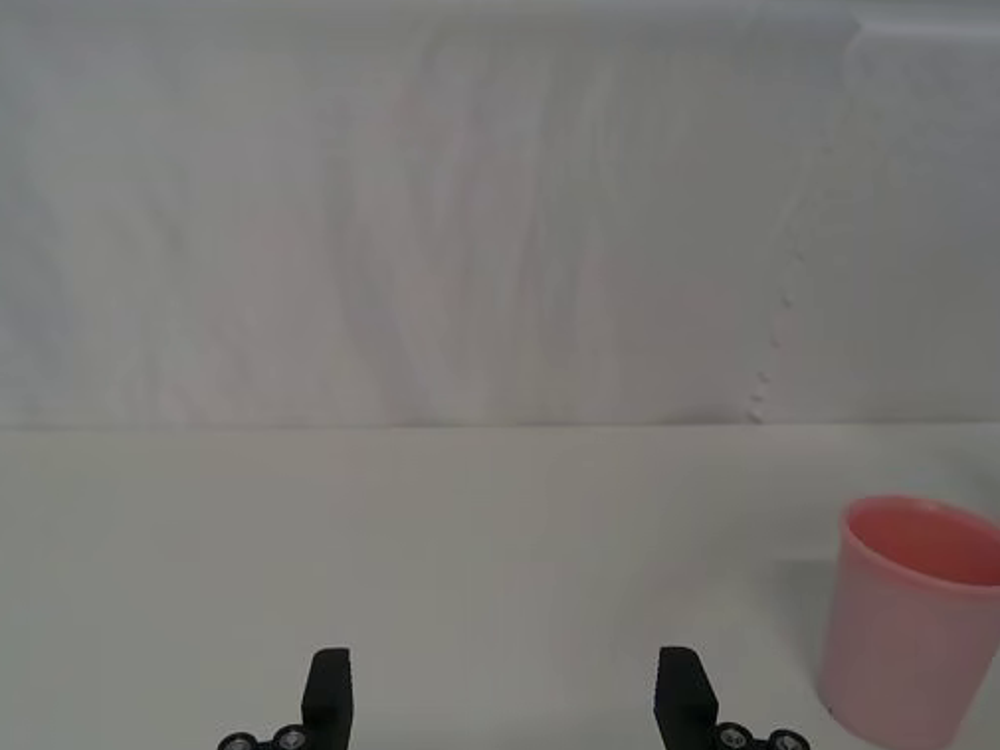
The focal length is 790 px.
How long is the cup lid at pixel (x=921, y=618)? Don't use digits.
Answer:
eleven centimetres
